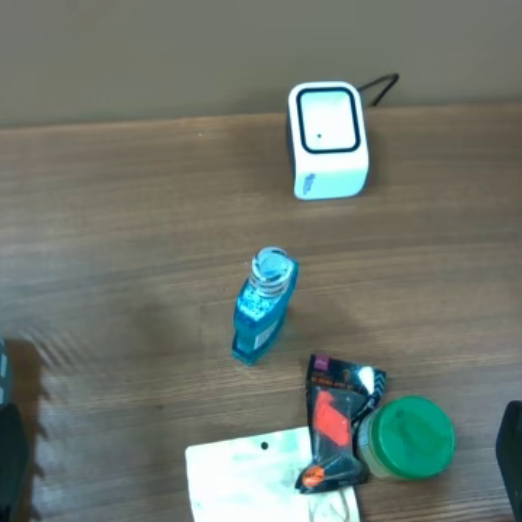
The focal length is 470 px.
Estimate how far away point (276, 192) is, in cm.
60.5
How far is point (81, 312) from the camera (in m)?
0.516
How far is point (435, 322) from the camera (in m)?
0.534
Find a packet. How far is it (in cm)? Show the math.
Position in the image: (345, 384)
Opposite edges: (335, 489), (347, 362)
Apparent size = √((347 - 335)² + (489 - 362)²) = 128 px
Physical size ≈ 12.1 cm
Depth = focal length · physical size / apparent size = 470 · 12.1 / 128 = 44.4 cm
